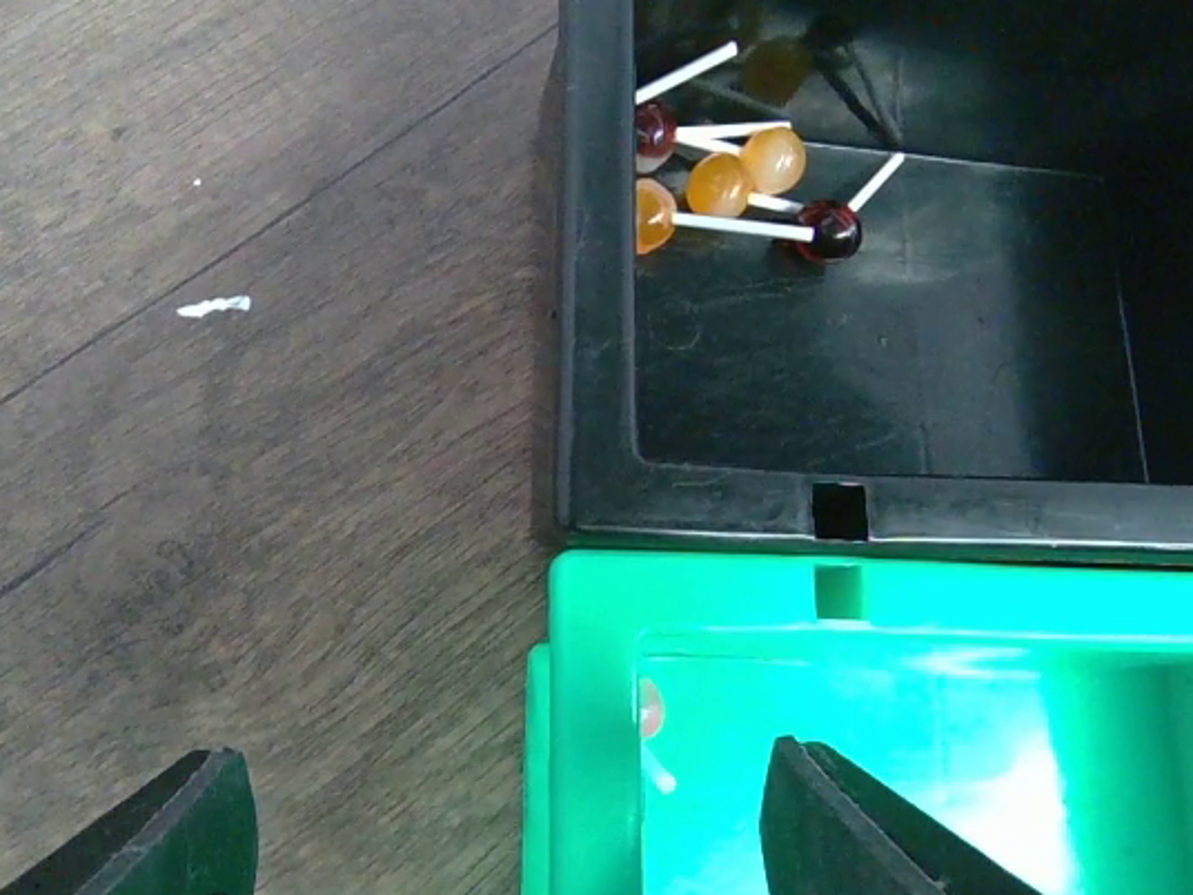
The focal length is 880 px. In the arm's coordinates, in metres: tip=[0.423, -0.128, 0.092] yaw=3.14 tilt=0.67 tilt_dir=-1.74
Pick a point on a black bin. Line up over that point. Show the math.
Black bin: at (982, 386)
Where the gripper would land: (459, 747)
Gap right in the picture: about 0.123 m
Gap up in the picture: about 0.078 m
Picture right, in the arm's axes = (cos(yaw), sin(yaw)) = (cos(3.14), sin(3.14)) = (-1.000, 0.002)
Picture up, in the arm's axes = (-sin(yaw), cos(yaw)) = (-0.002, -1.000)
Move = gap right * picture right + gap up * picture up = 0.123 * (-1.000, 0.002) + 0.078 * (-0.002, -1.000) = (-0.123, -0.078) m
Target = tip + move = (0.423, -0.128) + (-0.123, -0.078) = (0.300, -0.206) m
Length of the move = sqrt((-0.123)^2 + (-0.078)^2) = 0.146 m
Already lined up (within 0.02 m)? 0.146 >= 0.02, so no
